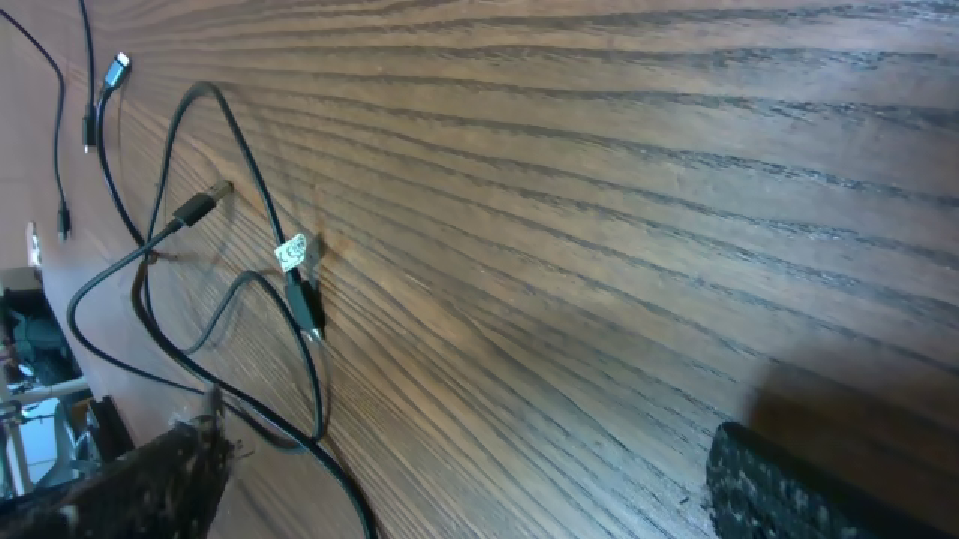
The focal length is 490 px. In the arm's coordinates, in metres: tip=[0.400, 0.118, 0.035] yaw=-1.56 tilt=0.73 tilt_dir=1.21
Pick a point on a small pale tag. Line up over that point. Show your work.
Small pale tag: at (291, 252)
Where the gripper would land: (582, 377)
Error right in the image ≈ -0.134 m
Error up in the image ≈ 0.020 m
Image right, in the arm's axes = (cos(yaw), sin(yaw)) = (cos(-1.56), sin(-1.56)) = (0.011, -1.000)
Image up, in the arm's axes = (-sin(yaw), cos(yaw)) = (1.000, 0.011)
Move = error right * image right + error up * image up = -0.134 * (0.011, -1.000) + 0.020 * (1.000, 0.011) = (0.019, 0.134) m
Target = tip + move = (0.400, 0.118) + (0.019, 0.134) = (0.419, 0.252) m
Length of the move = sqrt(0.019^2 + 0.134^2) = 0.135 m
Already lined up (within 0.02 m)? 0.135 >= 0.02, so no
